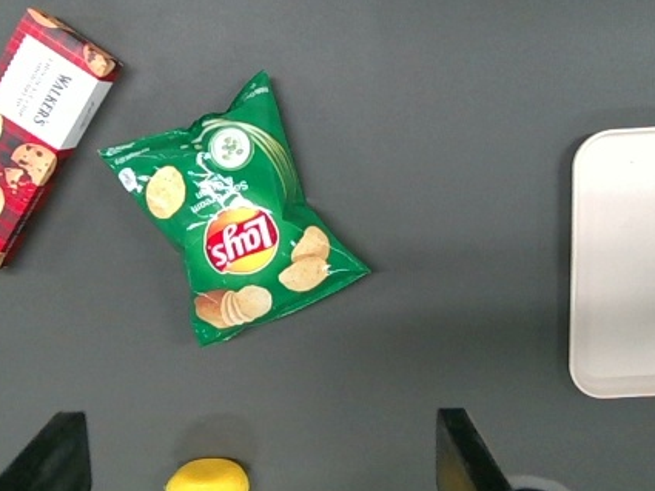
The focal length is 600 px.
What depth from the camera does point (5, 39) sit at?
49.6 cm

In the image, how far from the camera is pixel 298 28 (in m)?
0.507

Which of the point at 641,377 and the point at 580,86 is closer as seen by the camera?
the point at 580,86

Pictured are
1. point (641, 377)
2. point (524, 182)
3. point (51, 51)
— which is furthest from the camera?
point (641, 377)

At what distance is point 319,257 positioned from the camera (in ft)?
1.694

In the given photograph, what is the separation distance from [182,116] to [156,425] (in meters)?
0.302

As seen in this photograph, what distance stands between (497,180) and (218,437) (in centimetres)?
36.3

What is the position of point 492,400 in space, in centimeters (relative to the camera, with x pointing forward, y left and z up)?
(59.6, -16.0, -15.1)

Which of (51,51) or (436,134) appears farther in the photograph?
(436,134)

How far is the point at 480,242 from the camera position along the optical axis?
558mm

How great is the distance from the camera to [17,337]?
22.00 inches

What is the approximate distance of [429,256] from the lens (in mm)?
559

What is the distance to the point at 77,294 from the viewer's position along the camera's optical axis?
1.817 feet

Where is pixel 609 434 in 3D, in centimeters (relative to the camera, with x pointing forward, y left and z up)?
(60.9, -27.8, -18.7)

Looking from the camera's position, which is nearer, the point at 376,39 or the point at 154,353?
the point at 376,39

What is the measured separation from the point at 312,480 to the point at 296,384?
0.105 m

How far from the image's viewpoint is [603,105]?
0.535 meters

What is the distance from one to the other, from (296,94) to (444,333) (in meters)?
0.262

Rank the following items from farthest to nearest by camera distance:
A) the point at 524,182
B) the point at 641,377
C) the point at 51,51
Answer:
1. the point at 641,377
2. the point at 524,182
3. the point at 51,51

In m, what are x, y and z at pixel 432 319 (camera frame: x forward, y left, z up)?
(0.573, -0.098, -0.069)

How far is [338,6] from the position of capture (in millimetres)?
505

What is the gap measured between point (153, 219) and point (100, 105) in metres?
0.113

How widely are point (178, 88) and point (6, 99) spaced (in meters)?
0.138
